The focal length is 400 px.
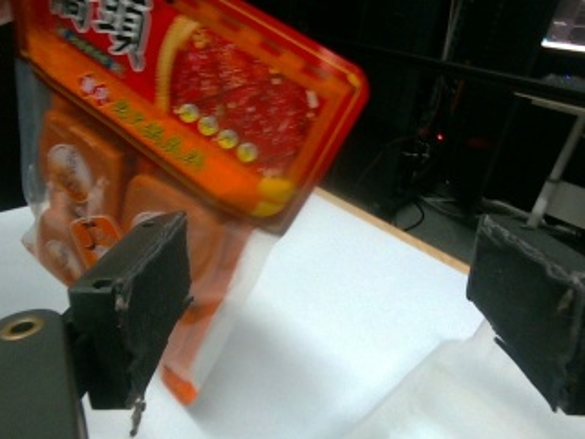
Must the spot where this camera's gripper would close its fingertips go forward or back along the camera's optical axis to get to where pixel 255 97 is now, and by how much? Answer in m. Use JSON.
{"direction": "forward", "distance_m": 0.049}

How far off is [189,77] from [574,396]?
0.546ft

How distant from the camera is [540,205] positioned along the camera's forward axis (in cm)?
163.0

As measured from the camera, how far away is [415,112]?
1.752m

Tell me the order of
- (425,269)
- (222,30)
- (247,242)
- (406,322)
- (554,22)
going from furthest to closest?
(554,22) > (425,269) > (406,322) > (247,242) > (222,30)

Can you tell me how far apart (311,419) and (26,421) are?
0.328 m

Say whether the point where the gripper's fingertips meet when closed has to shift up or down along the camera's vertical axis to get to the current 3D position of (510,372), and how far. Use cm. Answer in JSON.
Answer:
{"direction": "down", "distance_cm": 12.3}

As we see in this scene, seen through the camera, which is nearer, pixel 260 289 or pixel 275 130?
pixel 275 130

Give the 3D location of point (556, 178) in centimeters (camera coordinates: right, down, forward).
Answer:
(104.1, -16.2, 156.1)

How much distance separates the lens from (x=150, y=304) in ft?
0.246

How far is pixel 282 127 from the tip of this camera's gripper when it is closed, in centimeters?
6.5

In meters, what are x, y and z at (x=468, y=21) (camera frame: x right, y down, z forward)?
(0.774, -0.870, 1.734)

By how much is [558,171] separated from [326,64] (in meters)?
1.740

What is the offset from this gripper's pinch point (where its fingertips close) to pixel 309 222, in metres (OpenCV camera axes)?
(0.019, -0.002, 0.505)

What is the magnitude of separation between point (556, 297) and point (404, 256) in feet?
1.659

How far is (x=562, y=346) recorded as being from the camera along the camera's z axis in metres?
0.069

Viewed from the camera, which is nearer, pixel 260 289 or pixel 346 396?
pixel 346 396

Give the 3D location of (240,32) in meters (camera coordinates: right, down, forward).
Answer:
(-0.020, -0.074, 0.156)

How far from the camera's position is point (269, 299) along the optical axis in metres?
0.459

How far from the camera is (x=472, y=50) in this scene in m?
1.765

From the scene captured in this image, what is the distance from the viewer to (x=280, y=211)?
0.172m

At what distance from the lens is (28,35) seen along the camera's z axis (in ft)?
0.688

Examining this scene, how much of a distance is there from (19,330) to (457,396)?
0.366 m

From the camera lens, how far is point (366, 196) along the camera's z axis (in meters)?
1.945

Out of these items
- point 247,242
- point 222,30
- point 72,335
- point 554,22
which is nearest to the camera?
point 72,335

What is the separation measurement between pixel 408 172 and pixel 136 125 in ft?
6.212

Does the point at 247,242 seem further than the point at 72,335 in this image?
Yes
